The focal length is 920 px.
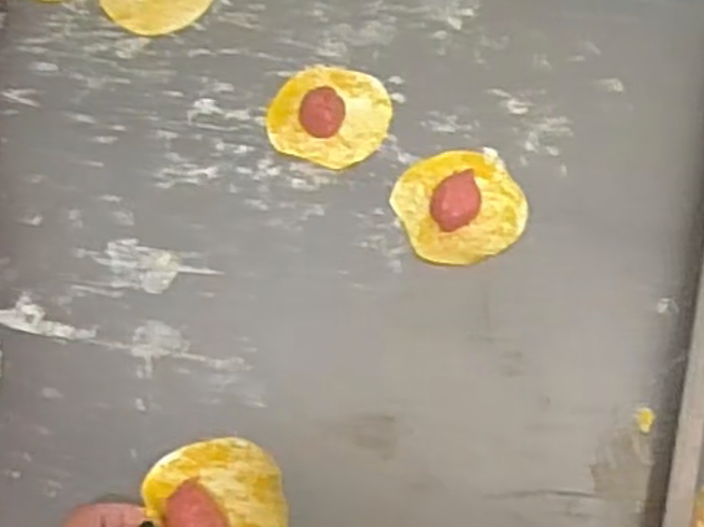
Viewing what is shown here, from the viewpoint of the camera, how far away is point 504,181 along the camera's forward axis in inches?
24.00

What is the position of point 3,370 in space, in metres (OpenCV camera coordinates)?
(-0.212, 0.065, 0.566)

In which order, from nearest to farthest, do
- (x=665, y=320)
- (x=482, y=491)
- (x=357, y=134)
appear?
(x=482, y=491)
(x=665, y=320)
(x=357, y=134)

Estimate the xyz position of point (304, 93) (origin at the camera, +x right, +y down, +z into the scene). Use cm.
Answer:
(-3.3, -12.1, 65.3)

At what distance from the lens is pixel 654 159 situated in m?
0.617

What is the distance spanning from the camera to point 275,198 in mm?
613

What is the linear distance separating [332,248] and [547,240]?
0.139 metres

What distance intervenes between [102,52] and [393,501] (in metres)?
0.391

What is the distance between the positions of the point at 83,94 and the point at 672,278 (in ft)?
1.387

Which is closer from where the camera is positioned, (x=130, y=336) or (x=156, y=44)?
(x=130, y=336)

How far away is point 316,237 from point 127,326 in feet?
0.432

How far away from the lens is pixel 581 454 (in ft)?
1.701

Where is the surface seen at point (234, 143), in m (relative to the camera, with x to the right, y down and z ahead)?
(-0.081, -0.083, 0.635)

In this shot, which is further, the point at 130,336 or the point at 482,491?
the point at 130,336

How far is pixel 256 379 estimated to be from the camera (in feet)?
1.824

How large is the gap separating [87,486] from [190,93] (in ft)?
0.922

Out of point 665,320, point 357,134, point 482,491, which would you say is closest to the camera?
point 482,491

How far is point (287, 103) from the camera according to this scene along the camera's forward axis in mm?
650

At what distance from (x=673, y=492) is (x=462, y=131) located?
0.283 meters

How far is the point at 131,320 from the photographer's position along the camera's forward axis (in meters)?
0.579

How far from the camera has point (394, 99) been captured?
652mm

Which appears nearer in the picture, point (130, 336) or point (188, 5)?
point (130, 336)

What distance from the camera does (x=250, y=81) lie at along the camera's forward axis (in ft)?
2.163
